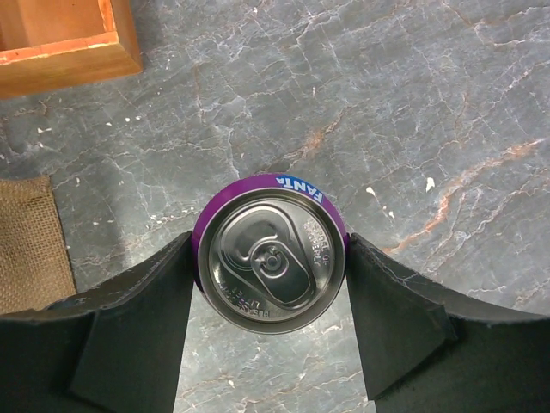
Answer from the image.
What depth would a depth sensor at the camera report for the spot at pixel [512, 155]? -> 260 mm
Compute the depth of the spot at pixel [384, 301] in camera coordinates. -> 97 mm
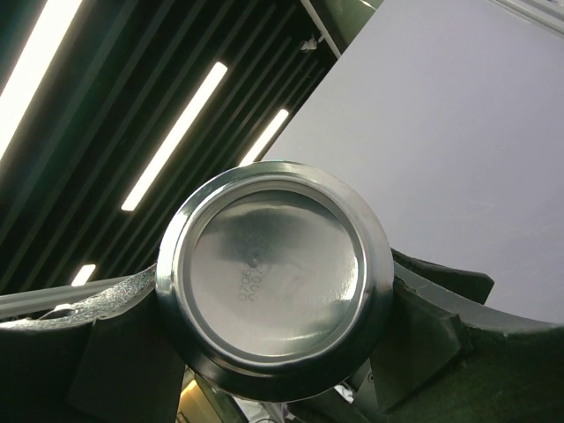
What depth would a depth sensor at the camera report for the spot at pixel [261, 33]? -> 2527 mm
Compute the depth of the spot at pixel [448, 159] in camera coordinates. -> 708 mm
